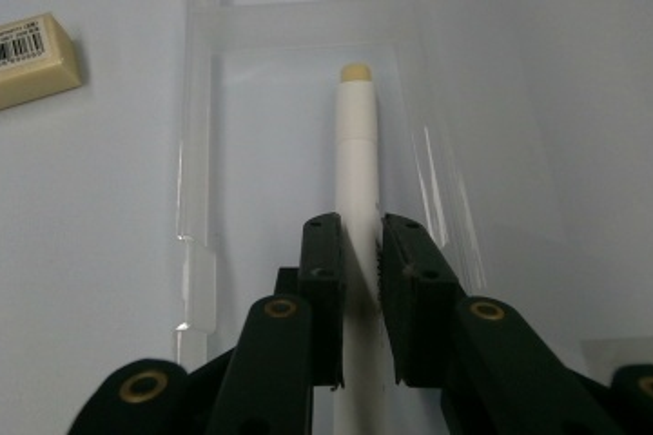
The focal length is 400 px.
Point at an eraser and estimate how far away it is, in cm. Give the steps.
Position in the image: (15, 64)
Edge pixels: (3, 26), (23, 101)
Span in pixels = sqrt((23 - 3)^2 + (101 - 26)^2) = 78 px
Real span ≈ 2.4 cm
Depth = focal length * real span / span in pixels = 400 * 2.4 / 78 = 12.3 cm
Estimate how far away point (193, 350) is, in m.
0.110
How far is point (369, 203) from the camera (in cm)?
9.2
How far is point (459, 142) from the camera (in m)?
0.131
